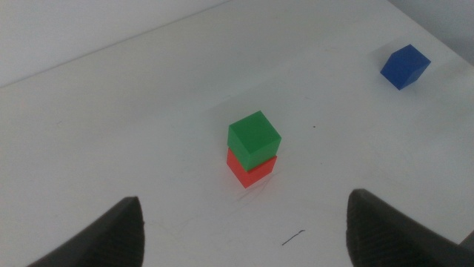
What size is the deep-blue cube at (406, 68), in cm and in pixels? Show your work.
Physical size ≈ 6.3 cm
Endpoints: (391, 54), (417, 78)
Size in the image = √((417 - 391)² + (78 - 54)²) = 35 px
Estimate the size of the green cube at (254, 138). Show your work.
Physical size ≈ 6.4 cm
Endpoints: (233, 153), (272, 127)
Size in the image = √((272 - 233)² + (153 - 127)²) = 47 px
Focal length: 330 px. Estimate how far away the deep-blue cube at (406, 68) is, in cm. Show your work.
Depth = focal length × physical size / size in the image = 330 × 6.3 / 35 = 59.4 cm
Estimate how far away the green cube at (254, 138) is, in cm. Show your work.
Depth = focal length × physical size / size in the image = 330 × 6.4 / 47 = 44.9 cm
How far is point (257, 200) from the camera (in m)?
0.490
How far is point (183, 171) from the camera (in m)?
0.512
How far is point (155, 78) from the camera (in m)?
0.612
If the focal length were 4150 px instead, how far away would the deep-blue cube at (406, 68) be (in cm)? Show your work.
Depth = focal length × physical size / size in the image = 4150 × 6.3 / 35 = 747.0 cm
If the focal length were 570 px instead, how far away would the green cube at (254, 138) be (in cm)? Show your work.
Depth = focal length × physical size / size in the image = 570 × 6.4 / 47 = 77.6 cm
